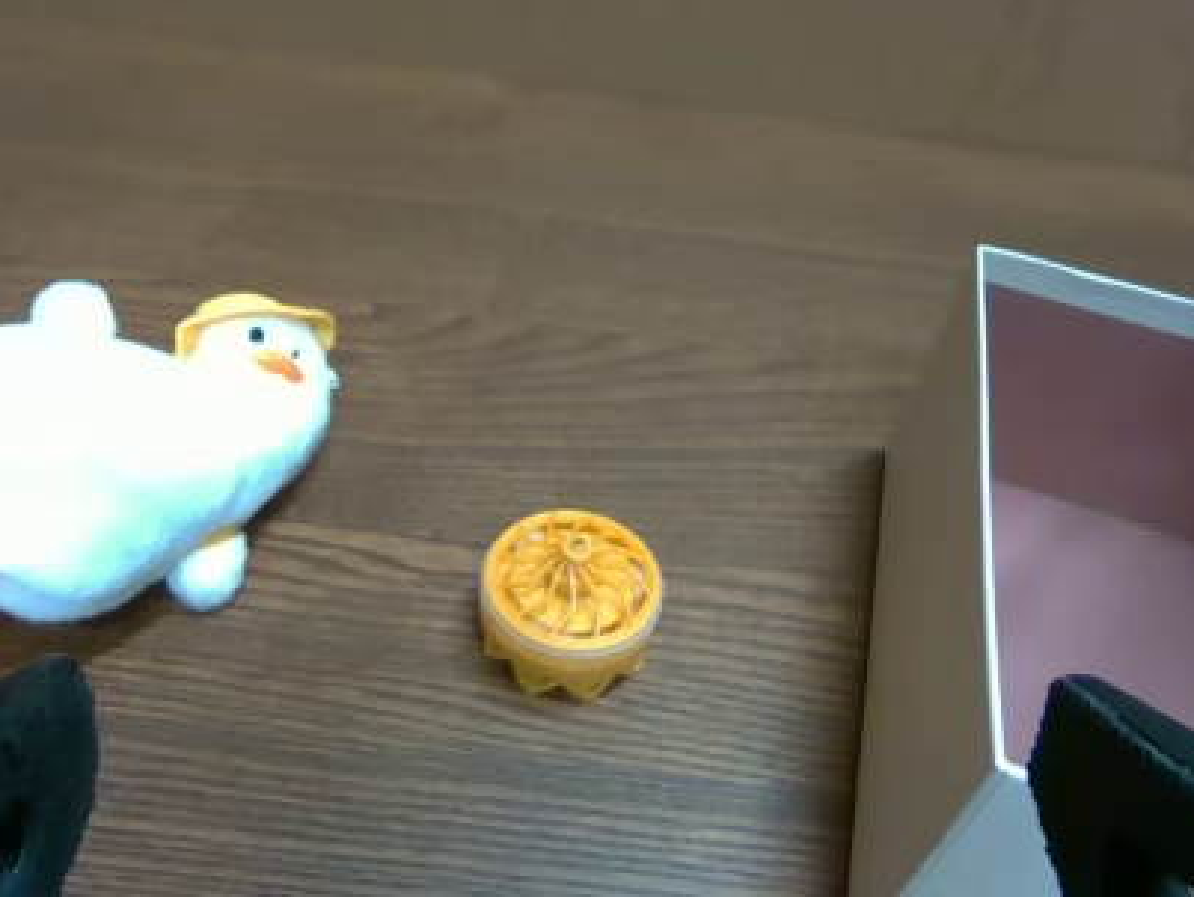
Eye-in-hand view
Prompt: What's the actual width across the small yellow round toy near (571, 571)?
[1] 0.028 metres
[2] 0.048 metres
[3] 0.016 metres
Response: 2

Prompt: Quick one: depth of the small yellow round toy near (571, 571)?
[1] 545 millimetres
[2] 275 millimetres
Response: 2

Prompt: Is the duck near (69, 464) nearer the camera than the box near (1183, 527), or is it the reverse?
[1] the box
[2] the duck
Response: 2

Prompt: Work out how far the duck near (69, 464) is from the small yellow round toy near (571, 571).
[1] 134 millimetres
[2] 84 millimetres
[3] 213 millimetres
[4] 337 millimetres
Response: 1

